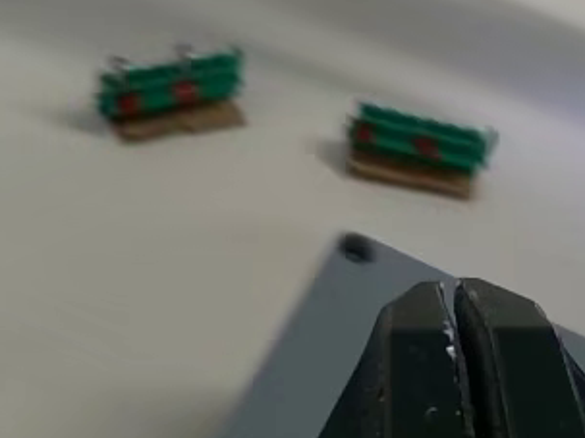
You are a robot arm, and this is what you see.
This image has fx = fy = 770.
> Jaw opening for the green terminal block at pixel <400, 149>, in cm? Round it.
2 cm
